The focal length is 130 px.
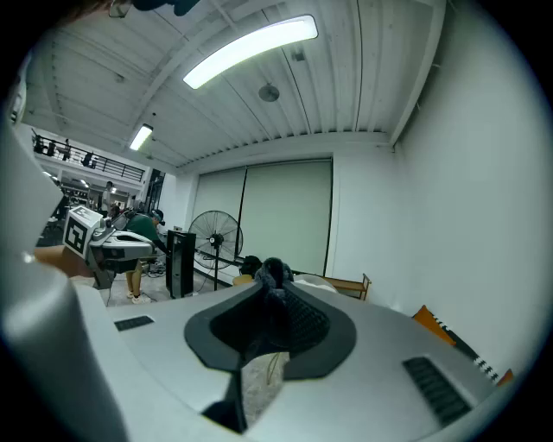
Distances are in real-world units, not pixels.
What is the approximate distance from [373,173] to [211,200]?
3417 millimetres

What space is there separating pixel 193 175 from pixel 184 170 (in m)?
0.54

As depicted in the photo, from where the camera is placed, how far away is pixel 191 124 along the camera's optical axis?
69.31 inches

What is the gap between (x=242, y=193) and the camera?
106.21 inches

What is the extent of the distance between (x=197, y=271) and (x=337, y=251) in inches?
119.45

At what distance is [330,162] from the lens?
6.739 ft

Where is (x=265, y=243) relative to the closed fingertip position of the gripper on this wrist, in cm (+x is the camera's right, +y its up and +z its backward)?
(-21.4, -40.4, -224.7)

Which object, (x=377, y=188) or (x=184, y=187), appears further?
(x=184, y=187)

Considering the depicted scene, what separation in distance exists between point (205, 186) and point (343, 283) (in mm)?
3743

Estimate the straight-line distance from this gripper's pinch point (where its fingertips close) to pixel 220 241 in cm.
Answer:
175.7

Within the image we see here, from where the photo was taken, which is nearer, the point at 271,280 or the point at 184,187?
the point at 271,280

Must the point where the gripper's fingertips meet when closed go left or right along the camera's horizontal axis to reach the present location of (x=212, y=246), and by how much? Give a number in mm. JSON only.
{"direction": "left", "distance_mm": 886}

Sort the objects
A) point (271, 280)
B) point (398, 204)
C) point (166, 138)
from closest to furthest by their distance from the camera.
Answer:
point (271, 280)
point (398, 204)
point (166, 138)

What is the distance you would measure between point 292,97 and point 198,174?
323.1 cm

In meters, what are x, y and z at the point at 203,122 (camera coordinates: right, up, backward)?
(-1.267, 1.641, -1.747)

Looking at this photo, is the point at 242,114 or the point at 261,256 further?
the point at 261,256

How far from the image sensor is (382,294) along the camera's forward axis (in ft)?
4.42

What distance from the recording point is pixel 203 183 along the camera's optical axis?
3300 mm

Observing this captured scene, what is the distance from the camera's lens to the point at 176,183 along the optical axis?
3554mm

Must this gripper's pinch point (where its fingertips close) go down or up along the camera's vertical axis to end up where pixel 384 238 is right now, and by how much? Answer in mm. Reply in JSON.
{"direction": "down", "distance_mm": 223}

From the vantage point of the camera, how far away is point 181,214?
10.522ft

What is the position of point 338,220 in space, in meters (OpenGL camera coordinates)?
(0.858, -0.035, -1.749)

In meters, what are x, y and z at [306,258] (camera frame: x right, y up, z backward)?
(0.462, -0.657, -2.033)

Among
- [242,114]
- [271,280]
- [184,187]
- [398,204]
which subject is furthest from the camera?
[184,187]

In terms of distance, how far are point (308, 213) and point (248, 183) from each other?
1418mm

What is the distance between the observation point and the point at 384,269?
1393mm

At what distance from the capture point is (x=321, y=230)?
2.00m
